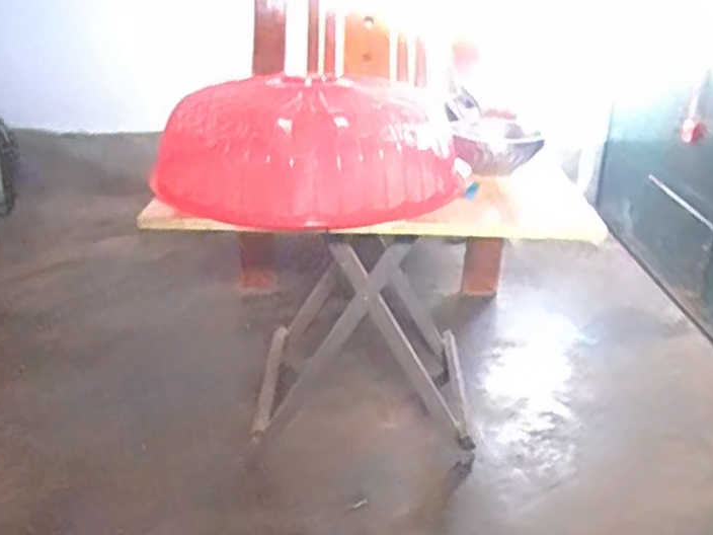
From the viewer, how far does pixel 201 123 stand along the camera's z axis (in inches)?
45.89

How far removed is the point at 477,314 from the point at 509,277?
0.515 ft

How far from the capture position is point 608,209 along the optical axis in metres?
2.349

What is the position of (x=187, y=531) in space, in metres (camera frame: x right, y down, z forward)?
(-0.271, 0.424, 1.263)

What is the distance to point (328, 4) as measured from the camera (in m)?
1.904

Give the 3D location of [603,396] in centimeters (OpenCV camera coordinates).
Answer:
(50.8, 26.6, 164.3)

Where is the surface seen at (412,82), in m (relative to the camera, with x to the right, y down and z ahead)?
(0.149, -0.489, 2.095)

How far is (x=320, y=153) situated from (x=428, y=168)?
174 mm

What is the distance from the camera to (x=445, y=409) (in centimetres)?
146.2

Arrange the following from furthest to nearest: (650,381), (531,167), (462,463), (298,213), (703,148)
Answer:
(703,148) > (650,381) > (462,463) > (531,167) > (298,213)

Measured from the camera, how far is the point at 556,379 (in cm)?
167.7

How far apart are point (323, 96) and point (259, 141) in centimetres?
11.1

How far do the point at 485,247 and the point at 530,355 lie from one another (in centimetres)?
39.1

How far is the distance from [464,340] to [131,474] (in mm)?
748

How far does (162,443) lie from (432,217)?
65.4 cm

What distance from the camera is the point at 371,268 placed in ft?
4.118

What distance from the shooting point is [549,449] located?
58.62 inches

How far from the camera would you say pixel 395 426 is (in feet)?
4.812

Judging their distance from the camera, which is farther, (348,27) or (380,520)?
(348,27)

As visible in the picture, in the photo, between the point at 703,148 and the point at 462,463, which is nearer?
the point at 462,463

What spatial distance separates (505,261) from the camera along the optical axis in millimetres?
2020

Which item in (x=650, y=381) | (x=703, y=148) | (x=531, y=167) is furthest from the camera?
(x=703, y=148)

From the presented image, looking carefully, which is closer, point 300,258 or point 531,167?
point 531,167
